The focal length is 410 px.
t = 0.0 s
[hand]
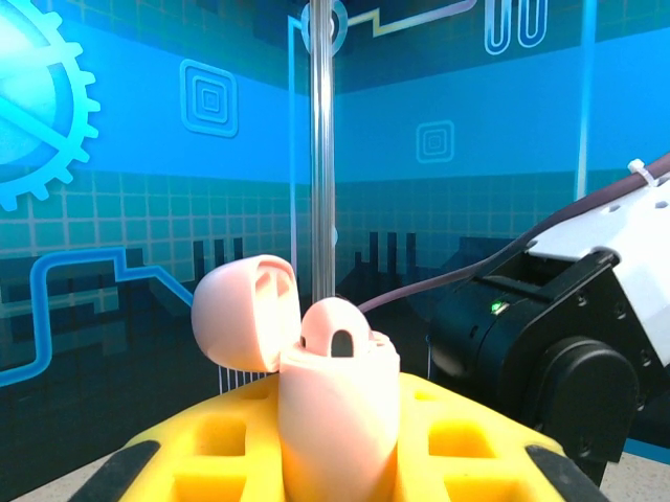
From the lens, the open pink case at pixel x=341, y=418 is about 6.4 cm away.
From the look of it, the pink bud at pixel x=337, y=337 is 7.1 cm from the camera.
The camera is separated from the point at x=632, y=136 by 58.7 cm.
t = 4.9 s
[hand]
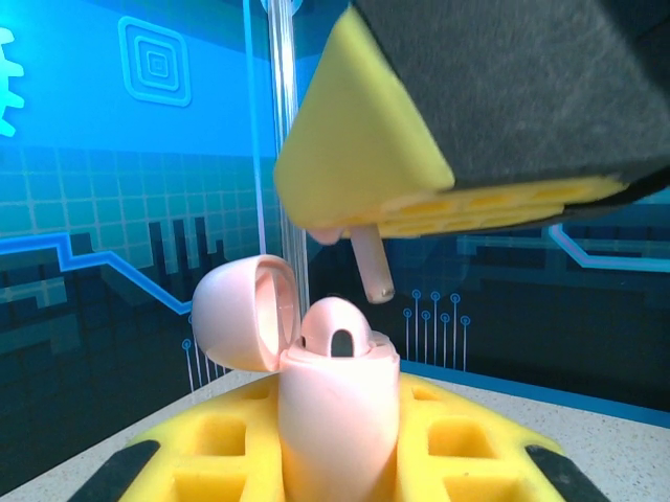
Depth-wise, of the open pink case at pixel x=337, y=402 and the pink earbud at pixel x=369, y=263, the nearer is the open pink case.
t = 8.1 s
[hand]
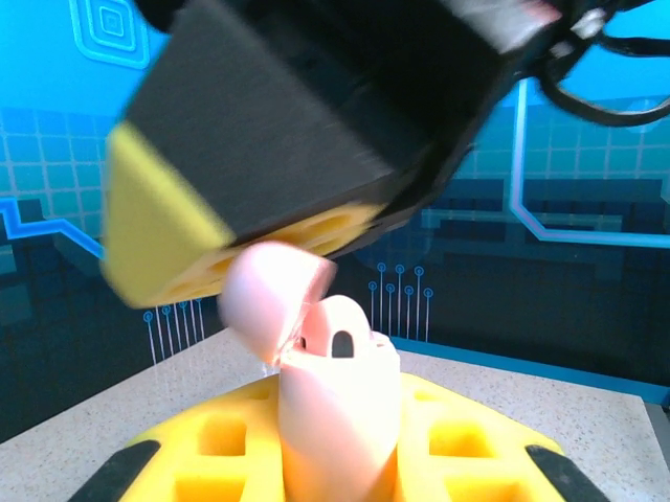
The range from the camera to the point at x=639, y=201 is 56.6 cm.
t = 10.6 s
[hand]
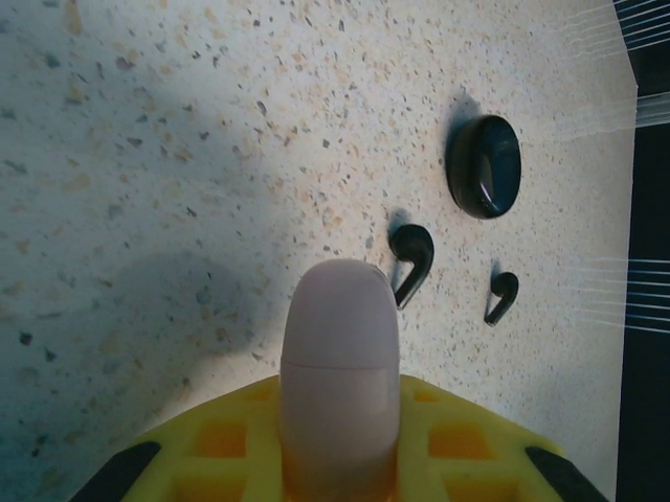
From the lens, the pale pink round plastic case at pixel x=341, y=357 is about 6.3 cm away.
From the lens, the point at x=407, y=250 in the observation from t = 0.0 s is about 82.0 cm away.
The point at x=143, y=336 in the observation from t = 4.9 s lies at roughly 61.6 cm from the camera.
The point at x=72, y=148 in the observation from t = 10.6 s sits 7.9 cm from the camera.
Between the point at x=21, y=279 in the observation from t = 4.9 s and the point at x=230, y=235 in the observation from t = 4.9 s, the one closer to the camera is the point at x=21, y=279 in the observation from t = 4.9 s.
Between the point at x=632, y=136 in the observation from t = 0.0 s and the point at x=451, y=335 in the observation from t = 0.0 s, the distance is 59.3 cm.
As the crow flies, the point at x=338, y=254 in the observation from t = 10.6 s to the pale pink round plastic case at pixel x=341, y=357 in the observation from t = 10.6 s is 7.5 cm.
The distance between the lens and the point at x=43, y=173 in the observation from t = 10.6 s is 7.5 cm.
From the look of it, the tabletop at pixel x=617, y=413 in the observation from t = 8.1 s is 51.7 cm from the camera.
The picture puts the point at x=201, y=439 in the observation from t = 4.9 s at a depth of 6.6 cm.
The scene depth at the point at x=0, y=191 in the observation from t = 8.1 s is 48.1 cm.
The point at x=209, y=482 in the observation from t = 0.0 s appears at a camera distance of 5.7 cm.
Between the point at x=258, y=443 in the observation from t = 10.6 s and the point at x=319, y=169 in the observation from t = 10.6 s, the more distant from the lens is the point at x=319, y=169 in the observation from t = 10.6 s.
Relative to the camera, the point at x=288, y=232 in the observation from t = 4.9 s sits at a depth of 86.9 cm.
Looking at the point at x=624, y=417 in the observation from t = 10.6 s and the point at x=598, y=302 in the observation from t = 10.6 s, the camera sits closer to the point at x=598, y=302 in the observation from t = 10.6 s.
